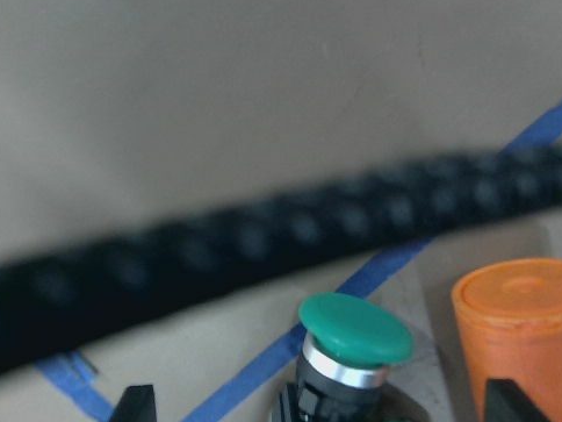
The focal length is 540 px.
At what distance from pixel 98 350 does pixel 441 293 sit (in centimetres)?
12.8

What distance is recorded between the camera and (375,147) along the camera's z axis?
186 mm

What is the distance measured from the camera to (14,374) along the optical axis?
0.646 feet

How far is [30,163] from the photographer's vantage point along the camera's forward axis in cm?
18.1

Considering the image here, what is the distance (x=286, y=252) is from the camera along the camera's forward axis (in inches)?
7.59

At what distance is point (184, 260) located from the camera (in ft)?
0.63

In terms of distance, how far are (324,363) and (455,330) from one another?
0.06 metres

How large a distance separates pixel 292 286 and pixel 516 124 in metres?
0.10

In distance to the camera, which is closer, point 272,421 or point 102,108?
point 102,108

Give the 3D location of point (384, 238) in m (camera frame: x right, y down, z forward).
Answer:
(0.037, 0.010, 0.194)

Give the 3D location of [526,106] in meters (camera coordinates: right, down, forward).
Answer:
(0.084, -0.036, 0.186)

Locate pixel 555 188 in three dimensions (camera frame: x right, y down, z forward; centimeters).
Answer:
(9.8, -0.8, 19.3)

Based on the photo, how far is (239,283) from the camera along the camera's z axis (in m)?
0.19

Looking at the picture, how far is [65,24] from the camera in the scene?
0.565 feet

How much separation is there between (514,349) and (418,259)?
0.143 feet

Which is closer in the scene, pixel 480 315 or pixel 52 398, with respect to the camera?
pixel 480 315

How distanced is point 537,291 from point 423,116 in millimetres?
69

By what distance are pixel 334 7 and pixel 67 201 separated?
11.1 centimetres

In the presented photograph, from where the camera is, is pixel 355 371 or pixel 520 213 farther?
pixel 520 213

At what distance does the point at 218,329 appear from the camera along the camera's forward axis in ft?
0.65

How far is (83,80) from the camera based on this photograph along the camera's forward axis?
0.578 ft
